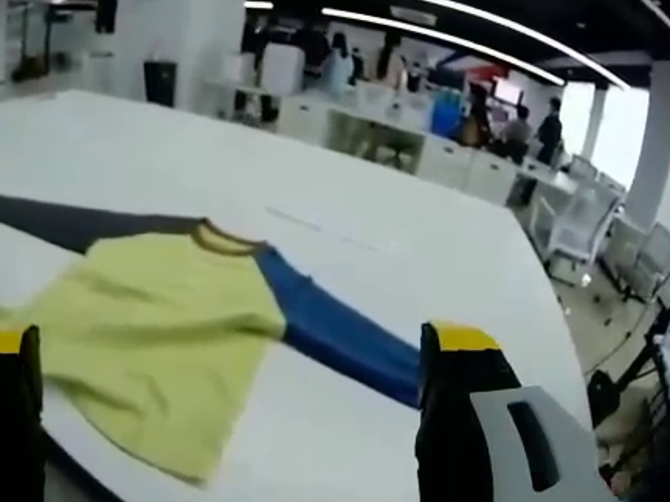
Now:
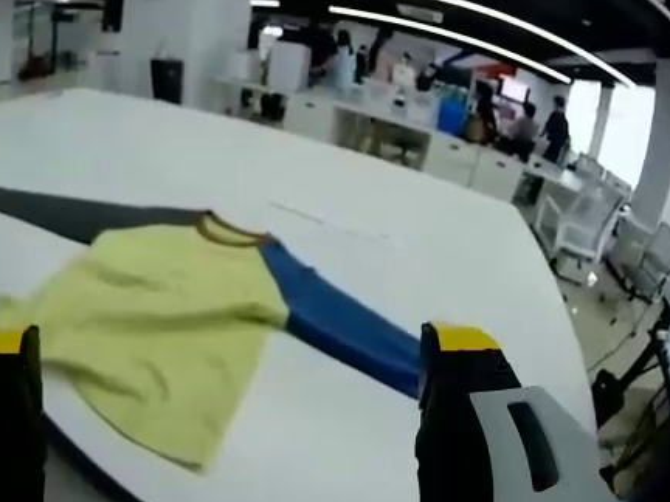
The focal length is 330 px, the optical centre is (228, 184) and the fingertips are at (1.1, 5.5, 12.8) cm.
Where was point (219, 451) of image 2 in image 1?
[218, 465]
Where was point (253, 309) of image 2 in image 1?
[250, 320]
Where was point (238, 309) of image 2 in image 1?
[235, 320]
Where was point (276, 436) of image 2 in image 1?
[276, 448]
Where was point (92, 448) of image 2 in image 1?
[91, 462]
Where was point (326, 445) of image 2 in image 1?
[325, 457]
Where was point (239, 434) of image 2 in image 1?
[238, 446]
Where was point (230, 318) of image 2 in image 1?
[227, 329]
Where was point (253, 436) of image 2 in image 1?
[252, 449]
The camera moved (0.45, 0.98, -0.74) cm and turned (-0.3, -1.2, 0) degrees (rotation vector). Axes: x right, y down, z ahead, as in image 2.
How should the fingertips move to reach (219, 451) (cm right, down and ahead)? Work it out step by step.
In image 1: (218, 465)
Lens distortion: too large to triangulate
Estimated depth ≈ 22.1 cm
Right of the camera ≈ -0.8 cm
Down from the camera ≈ 23.8 cm
From the fingertips = (right, down, depth) - fingertips = (-0.8, 23.8, 22.1) - (1.1, 5.5, 12.8) = (-1.9, 18.3, 9.3) cm
Between the fingers? no
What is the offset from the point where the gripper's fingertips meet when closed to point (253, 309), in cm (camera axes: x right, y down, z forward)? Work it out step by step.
In image 1: (250, 320)
Lens distortion: small
Without the rotation = (250, 320) rotated by (0.3, 1.2, 0) degrees = (257, 318)
Parallax in y = 318 - 309 = 9 px, too small to triangulate
Estimated depth ≈ 37.9 cm
Right of the camera ≈ 3.1 cm
Down from the camera ≈ 15.1 cm
From the fingertips = (right, down, depth) - fingertips = (3.1, 15.1, 37.9) - (1.1, 5.5, 12.8) = (2.0, 9.6, 25.1) cm
Between the fingers? no
